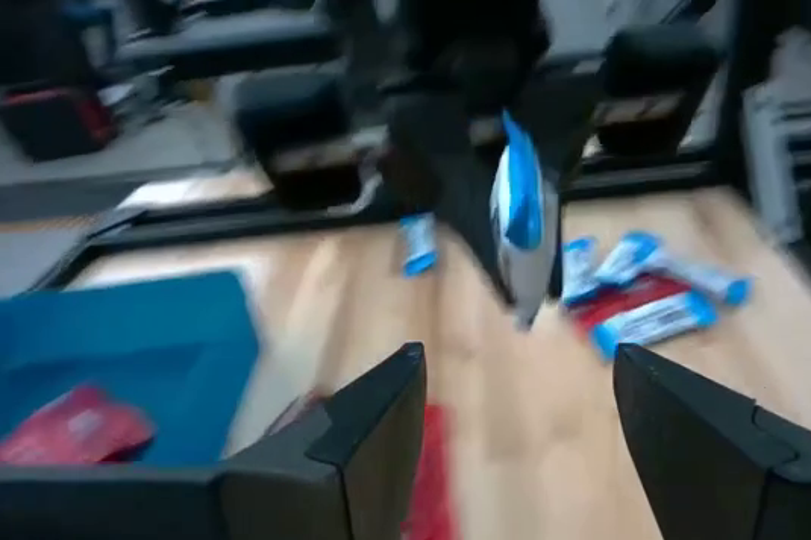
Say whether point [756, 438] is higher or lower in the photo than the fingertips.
Point [756, 438] is lower in the photo.
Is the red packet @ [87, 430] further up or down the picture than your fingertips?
The red packet @ [87, 430] is further down in the picture.
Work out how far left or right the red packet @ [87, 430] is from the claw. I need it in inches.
About 11.4 in to the left, I think.
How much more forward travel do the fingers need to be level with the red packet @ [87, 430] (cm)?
Looks like 19.3 cm.
